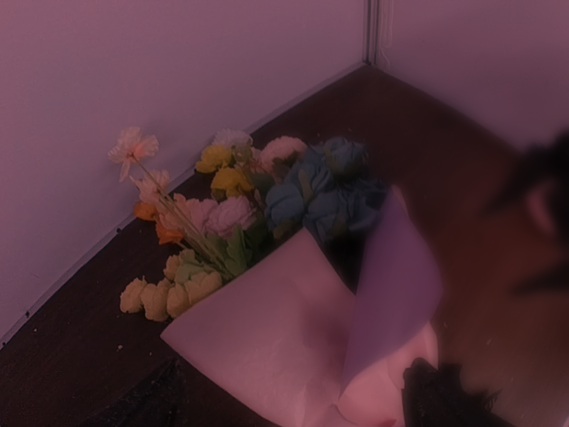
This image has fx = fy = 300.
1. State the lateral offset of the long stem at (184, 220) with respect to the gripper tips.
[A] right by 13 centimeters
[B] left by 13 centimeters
[B] left by 13 centimeters
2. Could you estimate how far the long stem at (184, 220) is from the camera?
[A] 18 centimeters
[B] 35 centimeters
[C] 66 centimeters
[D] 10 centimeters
[B] 35 centimeters
